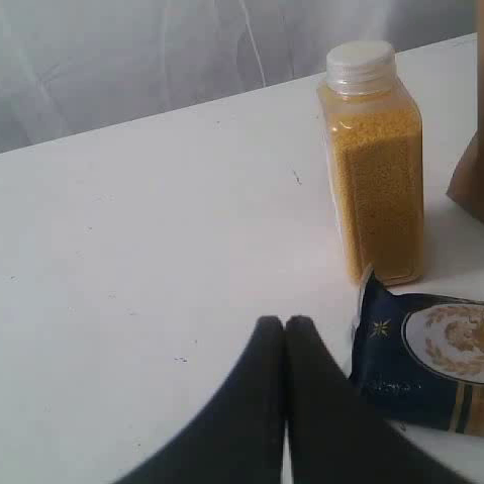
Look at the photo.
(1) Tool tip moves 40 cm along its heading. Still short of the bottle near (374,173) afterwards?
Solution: No.
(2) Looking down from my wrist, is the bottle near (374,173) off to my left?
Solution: No.
